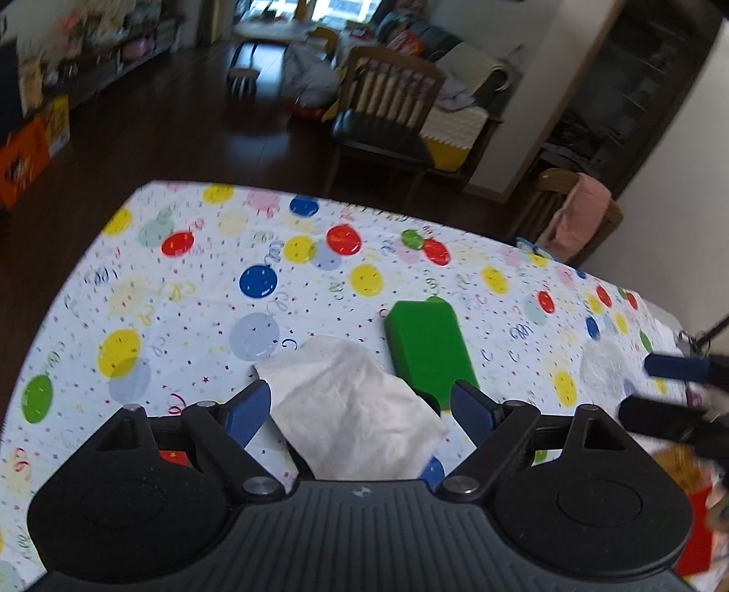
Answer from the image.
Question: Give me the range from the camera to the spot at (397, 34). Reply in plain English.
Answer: Somewhere near 261 cm.

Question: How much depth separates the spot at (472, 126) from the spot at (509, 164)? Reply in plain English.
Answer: 31 cm, approximately.

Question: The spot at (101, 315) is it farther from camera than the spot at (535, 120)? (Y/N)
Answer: N

